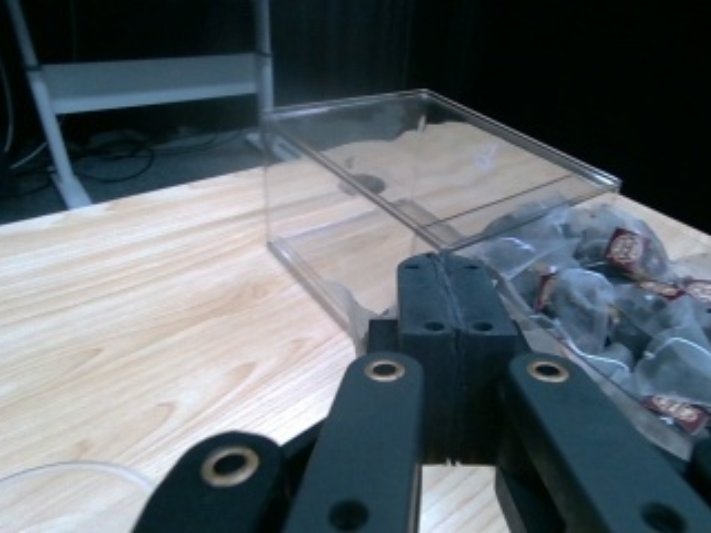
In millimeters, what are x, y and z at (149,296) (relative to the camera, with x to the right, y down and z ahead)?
(-141, 21, 342)

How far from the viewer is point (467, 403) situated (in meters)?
0.081

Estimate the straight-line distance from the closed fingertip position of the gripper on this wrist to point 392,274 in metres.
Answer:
0.150

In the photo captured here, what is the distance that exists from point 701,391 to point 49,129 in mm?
1763

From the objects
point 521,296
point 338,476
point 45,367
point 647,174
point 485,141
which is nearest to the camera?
point 338,476

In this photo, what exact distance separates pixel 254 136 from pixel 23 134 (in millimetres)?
819

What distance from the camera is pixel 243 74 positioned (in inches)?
71.19

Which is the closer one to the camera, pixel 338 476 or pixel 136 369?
pixel 338 476

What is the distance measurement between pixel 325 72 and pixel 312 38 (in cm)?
15.4

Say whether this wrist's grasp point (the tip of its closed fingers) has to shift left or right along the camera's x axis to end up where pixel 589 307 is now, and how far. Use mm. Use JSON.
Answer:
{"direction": "right", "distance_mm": 95}

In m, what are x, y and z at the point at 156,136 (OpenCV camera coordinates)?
(-0.819, -0.539, 2.055)

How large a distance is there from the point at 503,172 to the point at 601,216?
0.355 ft

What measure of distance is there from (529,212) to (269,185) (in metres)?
0.189

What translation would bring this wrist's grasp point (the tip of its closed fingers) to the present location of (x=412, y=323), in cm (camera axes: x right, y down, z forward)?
(-0.8, 0.2, -2.8)

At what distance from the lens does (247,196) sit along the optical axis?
18.18 inches

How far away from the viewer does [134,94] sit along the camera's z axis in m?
1.614

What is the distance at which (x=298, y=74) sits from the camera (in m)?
2.142

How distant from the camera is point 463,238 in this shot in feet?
0.746

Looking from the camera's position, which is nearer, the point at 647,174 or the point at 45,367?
the point at 45,367

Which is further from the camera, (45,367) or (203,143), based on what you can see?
(203,143)

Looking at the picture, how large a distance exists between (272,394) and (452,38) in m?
1.330

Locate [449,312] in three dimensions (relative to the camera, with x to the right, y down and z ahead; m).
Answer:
(0.017, 0.008, 0.088)

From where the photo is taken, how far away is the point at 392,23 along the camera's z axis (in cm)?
220.6

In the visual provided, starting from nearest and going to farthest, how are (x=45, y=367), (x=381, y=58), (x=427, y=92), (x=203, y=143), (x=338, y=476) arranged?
(x=338, y=476) → (x=45, y=367) → (x=427, y=92) → (x=203, y=143) → (x=381, y=58)

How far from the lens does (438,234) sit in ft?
0.754

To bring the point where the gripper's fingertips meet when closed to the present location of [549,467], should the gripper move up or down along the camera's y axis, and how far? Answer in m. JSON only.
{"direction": "down", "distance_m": 0.017}

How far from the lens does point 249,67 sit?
181.8 centimetres
